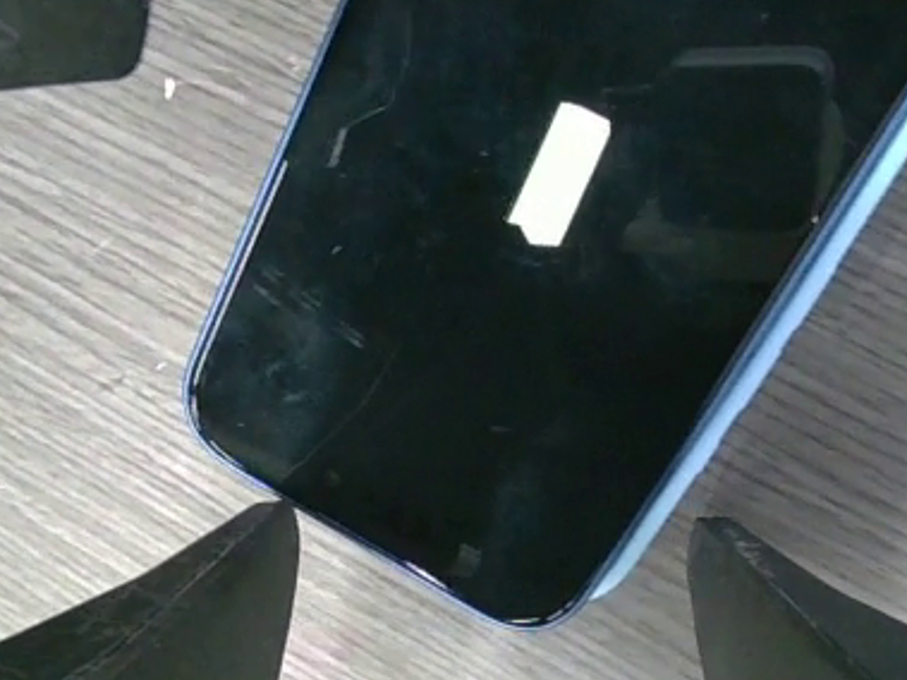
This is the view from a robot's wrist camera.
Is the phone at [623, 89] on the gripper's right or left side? right
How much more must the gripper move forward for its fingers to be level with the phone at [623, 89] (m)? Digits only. 0.03
